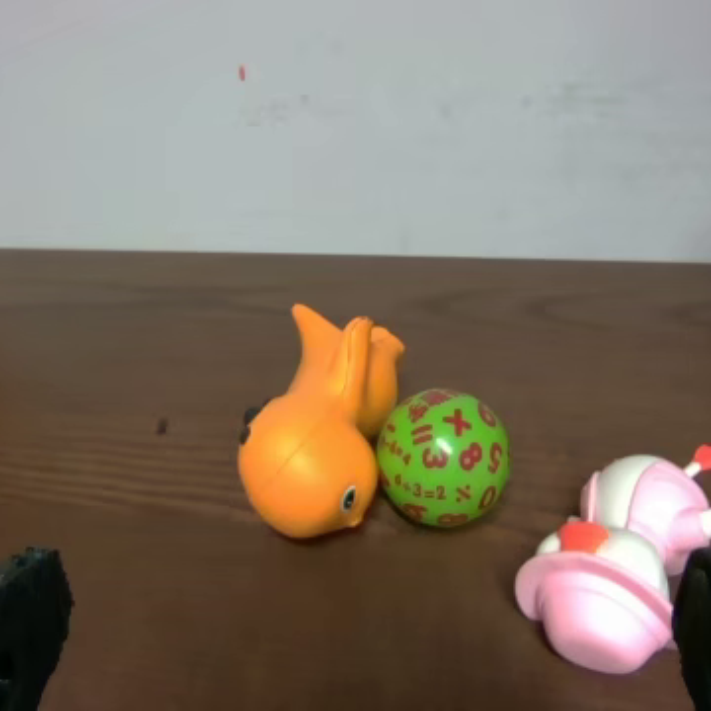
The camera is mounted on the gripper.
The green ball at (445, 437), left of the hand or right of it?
right
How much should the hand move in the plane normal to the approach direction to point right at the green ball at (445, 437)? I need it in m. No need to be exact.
right by 0.04 metres; down by 0.09 metres
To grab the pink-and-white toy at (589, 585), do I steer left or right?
right
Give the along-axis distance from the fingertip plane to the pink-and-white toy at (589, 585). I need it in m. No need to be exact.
0.11 metres
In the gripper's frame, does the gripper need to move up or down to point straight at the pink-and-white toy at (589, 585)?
down
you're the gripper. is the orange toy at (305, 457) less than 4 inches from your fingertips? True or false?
false
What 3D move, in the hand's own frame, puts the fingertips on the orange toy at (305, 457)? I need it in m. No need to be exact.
left by 0.03 metres; down by 0.10 metres; forward by 0.17 metres
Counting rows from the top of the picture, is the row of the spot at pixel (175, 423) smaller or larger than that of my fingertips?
smaller
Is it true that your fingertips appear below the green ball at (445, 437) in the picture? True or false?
true
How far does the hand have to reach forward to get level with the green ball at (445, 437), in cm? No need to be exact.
18 centimetres
